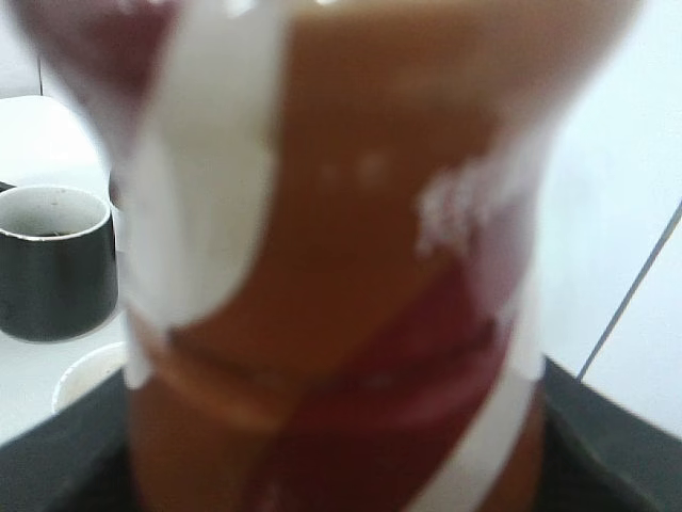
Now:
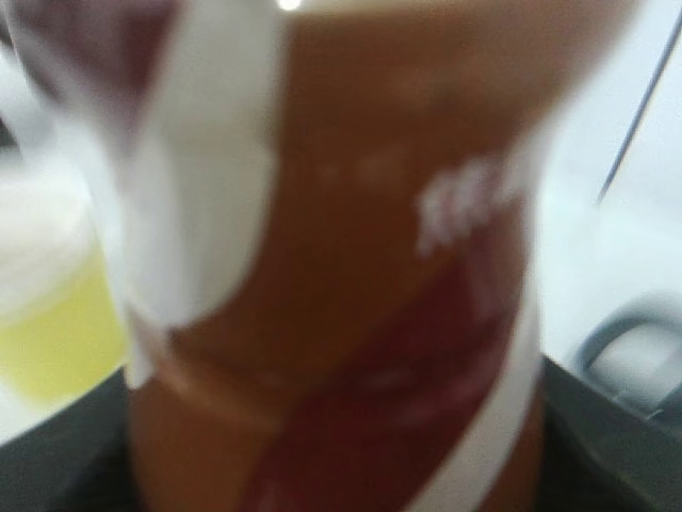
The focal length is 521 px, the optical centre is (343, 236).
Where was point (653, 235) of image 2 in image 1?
hidden
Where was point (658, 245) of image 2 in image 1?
hidden
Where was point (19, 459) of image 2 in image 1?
on the gripper
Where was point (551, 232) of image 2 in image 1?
hidden
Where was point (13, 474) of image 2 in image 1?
on the gripper
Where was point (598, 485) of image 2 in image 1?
on the gripper
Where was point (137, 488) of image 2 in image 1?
on the gripper
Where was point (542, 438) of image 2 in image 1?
on the gripper
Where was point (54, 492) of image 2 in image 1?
on the gripper
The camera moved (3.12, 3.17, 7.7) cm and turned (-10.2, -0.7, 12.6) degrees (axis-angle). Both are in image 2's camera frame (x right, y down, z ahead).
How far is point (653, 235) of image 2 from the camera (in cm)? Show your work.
In image 1: hidden, so can't triangulate
Depth by eye ~ 25.4 cm
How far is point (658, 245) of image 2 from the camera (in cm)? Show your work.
In image 1: hidden, so can't triangulate
Depth by eye ~ 24.8 cm
